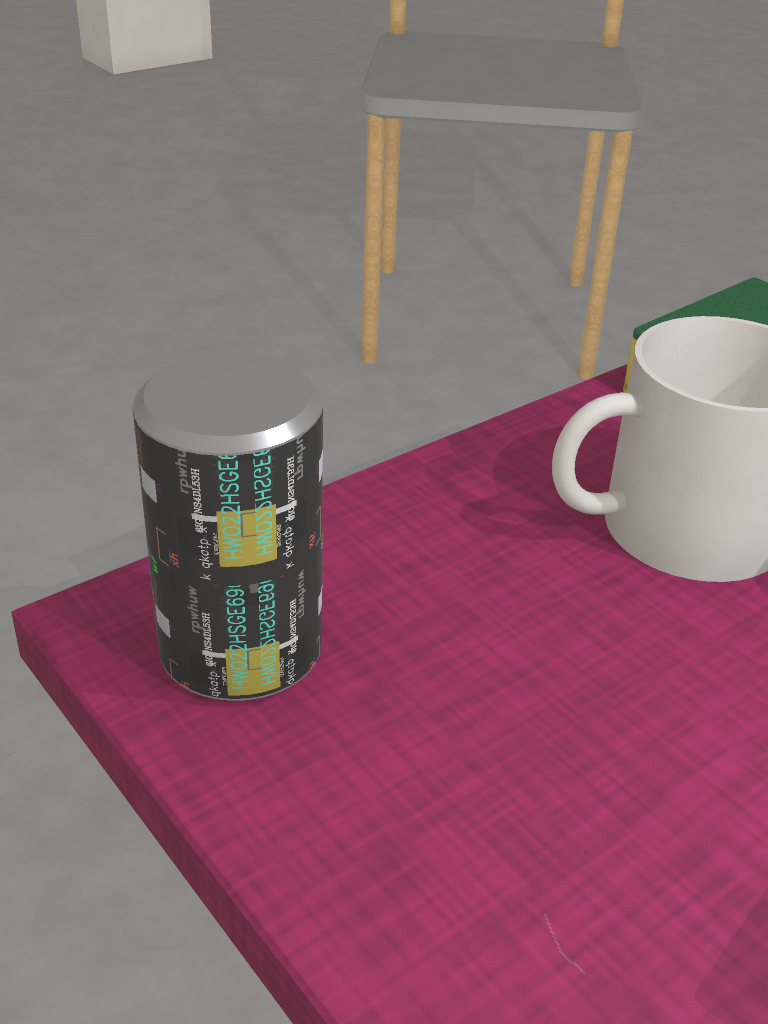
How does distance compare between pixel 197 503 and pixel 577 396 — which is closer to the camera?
pixel 197 503

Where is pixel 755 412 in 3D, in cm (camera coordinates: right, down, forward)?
(15.1, -4.0, 47.0)

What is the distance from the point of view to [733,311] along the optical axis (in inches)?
25.75

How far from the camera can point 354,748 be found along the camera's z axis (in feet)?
1.427

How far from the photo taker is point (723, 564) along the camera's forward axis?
517mm

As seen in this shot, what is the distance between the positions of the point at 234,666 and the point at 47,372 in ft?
5.417

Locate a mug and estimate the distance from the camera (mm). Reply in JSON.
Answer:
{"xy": [685, 451], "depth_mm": 490}

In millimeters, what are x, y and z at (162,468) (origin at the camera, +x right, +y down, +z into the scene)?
(-75, -15, 392)

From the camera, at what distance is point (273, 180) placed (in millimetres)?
2744

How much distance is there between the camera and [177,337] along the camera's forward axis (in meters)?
2.094

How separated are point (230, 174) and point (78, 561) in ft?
4.860

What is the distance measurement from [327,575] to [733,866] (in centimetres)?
21.0

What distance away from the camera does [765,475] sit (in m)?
0.490

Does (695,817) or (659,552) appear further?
(659,552)

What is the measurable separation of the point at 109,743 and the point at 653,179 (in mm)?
2673

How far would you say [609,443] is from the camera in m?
0.614

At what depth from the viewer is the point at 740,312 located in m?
0.653

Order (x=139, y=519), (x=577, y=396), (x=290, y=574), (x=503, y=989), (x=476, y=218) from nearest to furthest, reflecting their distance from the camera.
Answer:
(x=503, y=989) < (x=290, y=574) < (x=577, y=396) < (x=139, y=519) < (x=476, y=218)
